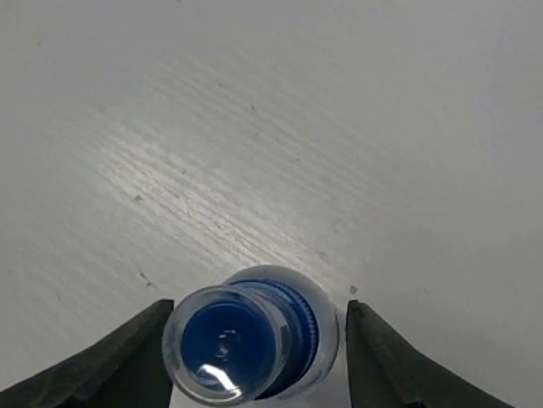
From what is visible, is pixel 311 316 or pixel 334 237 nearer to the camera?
pixel 311 316

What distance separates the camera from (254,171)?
216mm

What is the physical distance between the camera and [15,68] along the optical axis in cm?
23.6

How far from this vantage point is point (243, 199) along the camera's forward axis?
0.704 feet

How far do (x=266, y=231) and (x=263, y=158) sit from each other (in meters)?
0.028

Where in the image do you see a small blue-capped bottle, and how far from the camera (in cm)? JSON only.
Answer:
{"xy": [240, 348], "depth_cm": 7.8}

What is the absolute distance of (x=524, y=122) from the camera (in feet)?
0.687

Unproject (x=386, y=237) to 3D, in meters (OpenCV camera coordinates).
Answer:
(0.041, 0.012, 0.206)

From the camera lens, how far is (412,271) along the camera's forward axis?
203 millimetres

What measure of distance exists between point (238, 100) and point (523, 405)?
150 mm

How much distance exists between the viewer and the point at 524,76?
21.3cm

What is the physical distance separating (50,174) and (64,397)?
0.157 m

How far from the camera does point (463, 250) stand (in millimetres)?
202

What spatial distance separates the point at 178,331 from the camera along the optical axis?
81 mm

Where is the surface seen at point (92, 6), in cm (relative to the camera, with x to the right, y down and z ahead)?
(-7.2, -7.9, 23.7)

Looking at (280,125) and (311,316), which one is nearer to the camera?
(311,316)

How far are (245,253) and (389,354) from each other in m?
0.112

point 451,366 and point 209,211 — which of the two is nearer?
point 451,366
